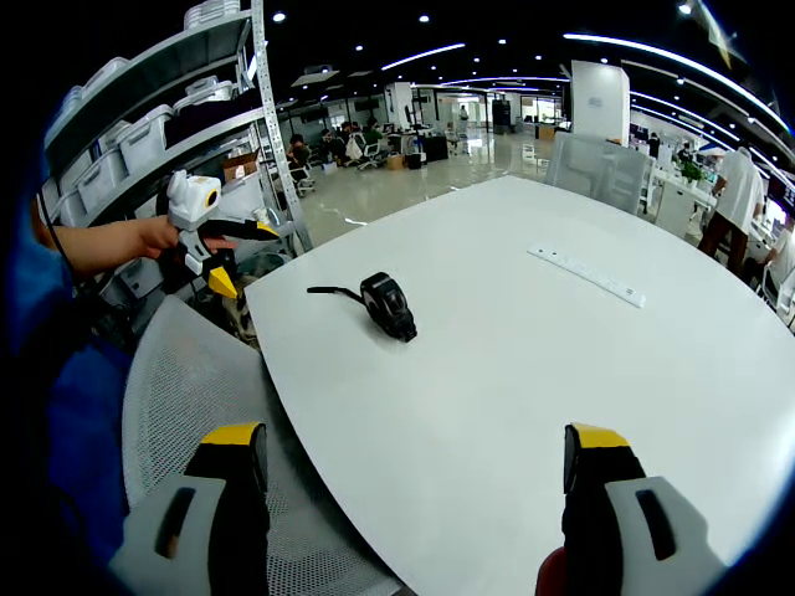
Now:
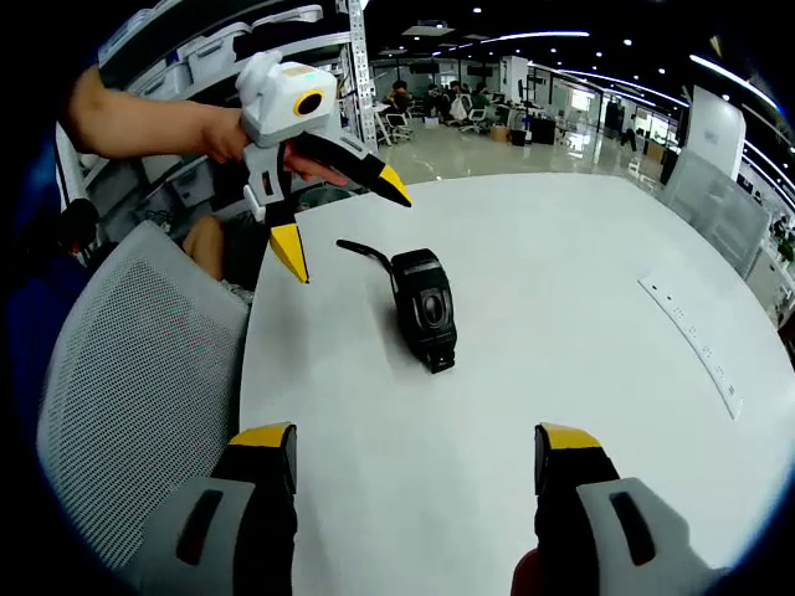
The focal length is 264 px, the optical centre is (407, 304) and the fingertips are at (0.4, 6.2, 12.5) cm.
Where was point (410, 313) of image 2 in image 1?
[383, 308]
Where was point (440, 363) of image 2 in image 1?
[409, 334]
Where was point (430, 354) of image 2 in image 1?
[401, 331]
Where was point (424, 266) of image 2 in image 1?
[382, 281]
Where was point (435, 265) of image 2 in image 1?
[388, 278]
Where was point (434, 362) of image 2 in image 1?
[405, 335]
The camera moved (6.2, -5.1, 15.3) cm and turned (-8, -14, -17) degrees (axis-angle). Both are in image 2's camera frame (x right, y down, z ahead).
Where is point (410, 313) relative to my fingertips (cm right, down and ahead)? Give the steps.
Match in image 1: (383, 308)
Lens distortion: small
With the camera's turn undone = (383, 308) rotated by (8, 14, 17) degrees = (453, 274)
Shift in x = 453 - 410 = 43 px
Pixels from centre = 453 - 407 = 46 px
Depth = (focal length * move right - pixels from centre * move ahead) / shift = (264 * 6.2 - 46 * 15.3) / 43 = (1636.8 - 703.8) / 43 = 933 / 43 = 21.7 cm
Right of the camera = (x - centre x) * depth / focal length = (410 - 407) * 21.7 / 264 = 0.2 cm
Down from the camera = (y - centre y) * depth / focal length = (313 - 304) * 21.7 / 264 = 0.7 cm
From the fingertips = (right, down, depth) - fingertips = (0.2, 0.7, 21.7) - (0.4, 6.2, 12.5) = (-0.2, -5.5, 9.2) cm
Is that point where the fingertips would close? no
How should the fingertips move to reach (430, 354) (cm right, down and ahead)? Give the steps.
Match in image 1: (401, 331)
Lens distortion: small
With the camera's turn undone = (401, 331) rotated by (8, 14, 17) degrees = (463, 301)
Shift in y = 301 - 354 = -53 px
Pixels from centre = 301 - 304 = -3 px
Depth = (focal length * move down - pixels from centre * move ahead) / shift = (264 * (-5.1) - (-3) * 15.3) / (-53) = (-1346.4 - (-45.9)) / (-53) = -1300.5 / (-53) = 24.5 cm
Right of the camera = (x - centre x) * depth / focal length = (430 - 407) * 24.5 / 264 = 2.1 cm
Down from the camera = (y - centre y) * depth / focal length = (354 - 304) * 24.5 / 264 = 4.6 cm
From the fingertips = (right, down, depth) - fingertips = (2.1, 4.6, 24.5) - (0.4, 6.2, 12.5) = (1.7, -1.6, 12.0) cm
Is that point where the fingertips would close? no
